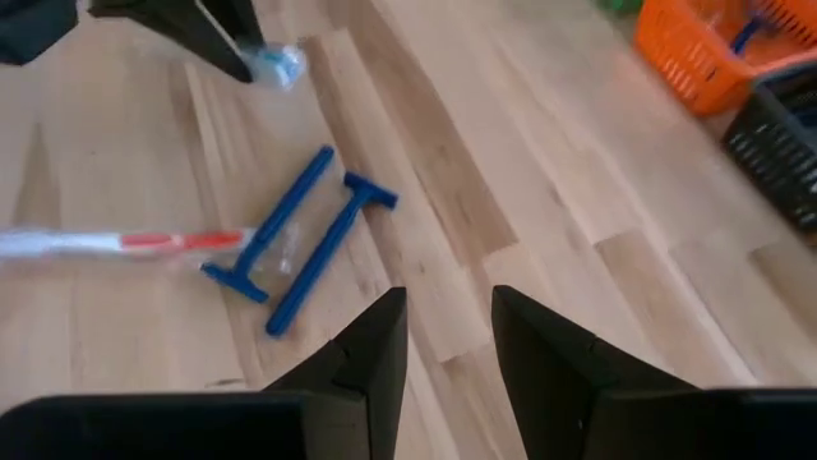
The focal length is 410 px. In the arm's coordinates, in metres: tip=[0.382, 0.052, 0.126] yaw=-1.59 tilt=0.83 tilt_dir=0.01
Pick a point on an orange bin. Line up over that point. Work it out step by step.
Orange bin: at (687, 31)
Spot straight below the gripper: (443, 372)
Error right in the image ~ 0.181 m
Error up in the image ~ 0.225 m
Image right, in the arm's axes = (cos(yaw), sin(yaw)) = (cos(-1.59), sin(-1.59)) = (-0.019, -1.000)
Image up, in the arm's axes = (-sin(yaw), cos(yaw)) = (1.000, -0.019)
Move = error right * image right + error up * image up = 0.181 * (-0.019, -1.000) + 0.225 * (1.000, -0.019) = (0.222, -0.185) m
New position = tip + move = (0.382, 0.052) + (0.222, -0.185) = (0.604, -0.133) m
Distance to move = sqrt(0.222**2 + (-0.185)**2) = 0.289 m
Lined up before the move (within 0.02 m)? 0.289 >= 0.02, so no
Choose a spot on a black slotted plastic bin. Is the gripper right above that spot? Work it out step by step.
Black slotted plastic bin: at (770, 139)
Spot straight below the gripper: (443, 372)
Error right in the image ~ 0.218 m
Error up in the image ~ 0.140 m
Image right, in the arm's axes = (cos(yaw), sin(yaw)) = (cos(-1.59), sin(-1.59)) = (-0.019, -1.000)
Image up, in the arm's axes = (-sin(yaw), cos(yaw)) = (1.000, -0.019)
Move = error right * image right + error up * image up = 0.218 * (-0.019, -1.000) + 0.140 * (1.000, -0.019) = (0.136, -0.221) m
New position = tip + move = (0.382, 0.052) + (0.136, -0.221) = (0.518, -0.169) m
Distance to move = sqrt(0.136**2 + (-0.221)**2) = 0.259 m
Lined up (within 0.02 m)? 0.259 >= 0.02, so no
